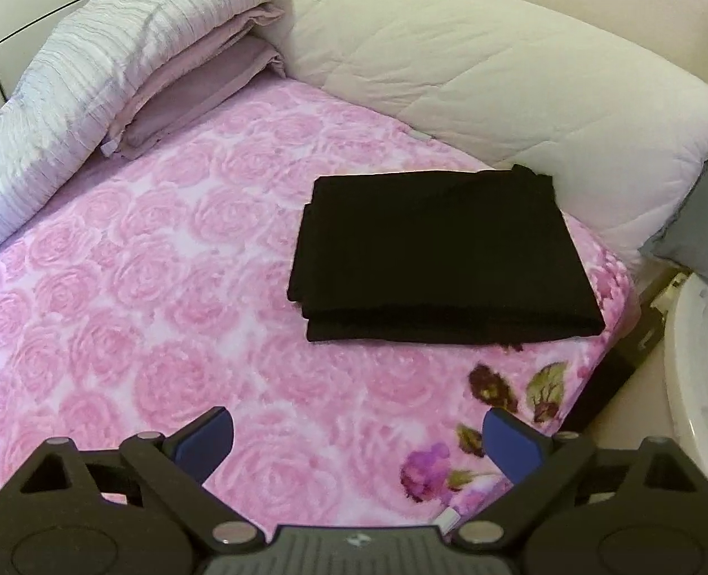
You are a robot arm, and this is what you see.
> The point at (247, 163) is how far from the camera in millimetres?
707 millimeters
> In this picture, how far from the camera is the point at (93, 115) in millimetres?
634 millimeters
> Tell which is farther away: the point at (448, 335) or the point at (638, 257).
the point at (638, 257)
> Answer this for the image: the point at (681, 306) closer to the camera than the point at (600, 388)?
yes
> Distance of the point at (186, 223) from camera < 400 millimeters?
no
